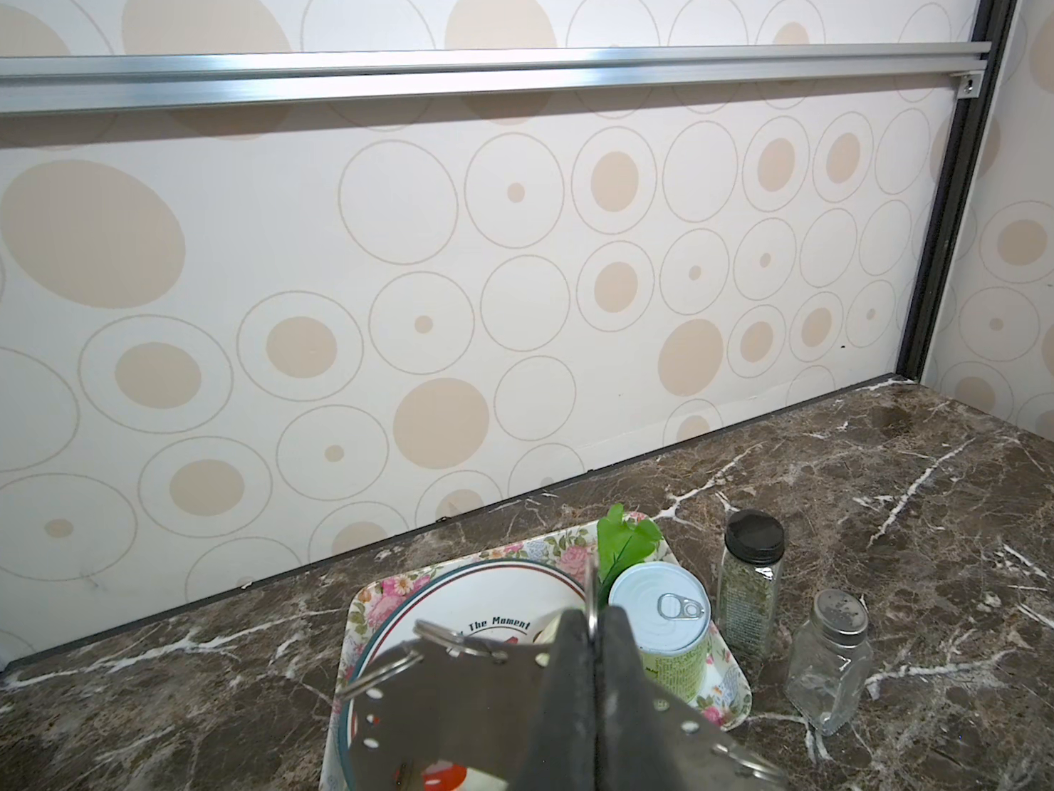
**Question:** Which of the flowered tray and the can is at the front, depth-wise?
1. the flowered tray 2. the can
**Answer:** 2. the can

**Question:** What length does the jar at pixel x=830, y=653 have?
1. 3.6 inches 2. 1.8 inches 3. 7.1 inches 4. 14.2 inches
**Answer:** 1. 3.6 inches

